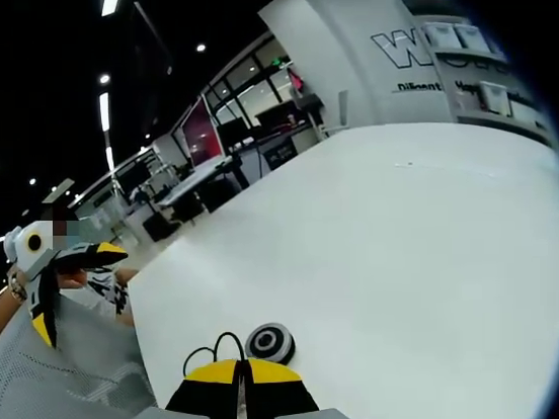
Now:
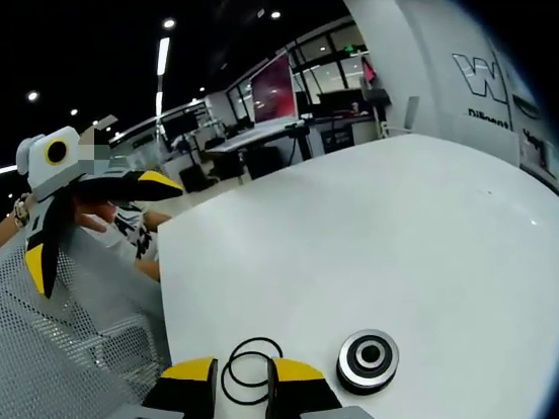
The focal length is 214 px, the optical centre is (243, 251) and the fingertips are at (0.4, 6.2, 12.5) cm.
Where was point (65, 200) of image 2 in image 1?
[50, 277]
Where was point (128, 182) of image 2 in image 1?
[90, 254]
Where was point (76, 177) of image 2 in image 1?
[53, 256]
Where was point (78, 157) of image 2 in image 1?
[51, 243]
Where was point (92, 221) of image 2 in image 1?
[72, 287]
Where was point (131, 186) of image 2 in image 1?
[94, 257]
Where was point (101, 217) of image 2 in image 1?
[79, 282]
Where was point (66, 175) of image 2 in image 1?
[45, 258]
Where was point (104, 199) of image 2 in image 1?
[78, 269]
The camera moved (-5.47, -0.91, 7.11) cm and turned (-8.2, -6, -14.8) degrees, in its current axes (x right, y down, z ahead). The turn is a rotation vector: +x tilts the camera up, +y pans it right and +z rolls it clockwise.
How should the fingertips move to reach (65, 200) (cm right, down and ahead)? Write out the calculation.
In image 1: (50, 277)
Lens distortion: too large to triangulate
Depth by eye ~ 17.7 cm
Right of the camera ~ -20.3 cm
Down from the camera ~ -5.8 cm
From the fingertips = (right, down, depth) - fingertips = (-20.3, -5.8, 17.7) - (0.4, 6.2, 12.5) = (-20.7, -12.0, 5.2) cm
Would closing now pinch that exact spot? no
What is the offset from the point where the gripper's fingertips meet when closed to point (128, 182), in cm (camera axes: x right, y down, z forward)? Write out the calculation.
In image 1: (90, 254)
Lens distortion: too large to triangulate
Depth by eye ~ 18.5 cm
Right of the camera ~ -11.5 cm
Down from the camera ~ -6.9 cm
From the fingertips = (right, down, depth) - fingertips = (-11.5, -6.9, 18.5) - (0.4, 6.2, 12.5) = (-11.9, -13.1, 6.0) cm
Would closing now pinch that exact spot? no
